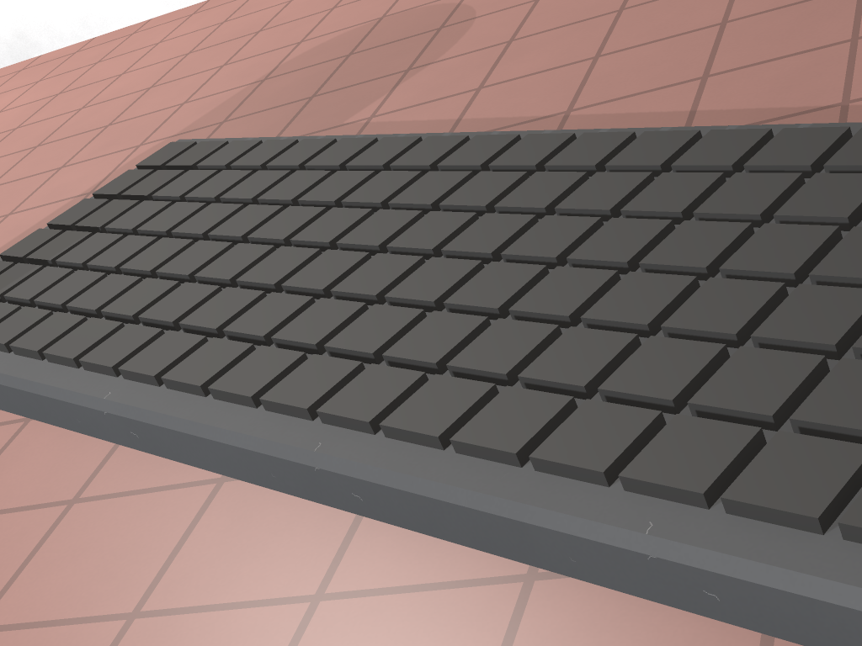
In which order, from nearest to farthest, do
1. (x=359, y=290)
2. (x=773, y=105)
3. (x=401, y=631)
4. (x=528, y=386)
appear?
(x=401, y=631) < (x=528, y=386) < (x=359, y=290) < (x=773, y=105)

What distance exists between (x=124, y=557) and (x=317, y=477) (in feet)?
0.164

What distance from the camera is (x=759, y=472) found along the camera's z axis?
0.202 meters

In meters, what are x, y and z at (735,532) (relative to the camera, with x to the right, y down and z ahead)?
(0.043, 0.029, 0.197)

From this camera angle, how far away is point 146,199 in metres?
0.441

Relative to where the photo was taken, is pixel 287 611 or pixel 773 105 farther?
pixel 773 105

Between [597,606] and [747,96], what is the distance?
19.2cm

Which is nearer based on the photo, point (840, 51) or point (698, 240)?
point (698, 240)

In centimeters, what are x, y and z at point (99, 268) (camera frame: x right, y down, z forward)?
(-9.4, -1.5, 39.9)

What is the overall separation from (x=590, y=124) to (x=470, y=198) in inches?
2.94

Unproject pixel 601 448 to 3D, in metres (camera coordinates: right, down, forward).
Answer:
(0.027, 0.020, 0.222)

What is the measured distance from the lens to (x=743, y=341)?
23.8 centimetres

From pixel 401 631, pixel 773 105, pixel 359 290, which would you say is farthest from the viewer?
pixel 773 105

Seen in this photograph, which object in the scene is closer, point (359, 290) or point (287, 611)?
point (287, 611)

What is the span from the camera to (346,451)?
0.850 ft

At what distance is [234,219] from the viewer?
387mm

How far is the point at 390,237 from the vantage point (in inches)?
13.12

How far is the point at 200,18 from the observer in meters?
0.744

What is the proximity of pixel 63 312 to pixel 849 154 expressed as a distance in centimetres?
21.3

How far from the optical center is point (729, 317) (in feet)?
0.794

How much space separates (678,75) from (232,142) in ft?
0.475

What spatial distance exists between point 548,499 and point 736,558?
3.7cm

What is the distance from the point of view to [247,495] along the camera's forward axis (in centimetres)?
28.9
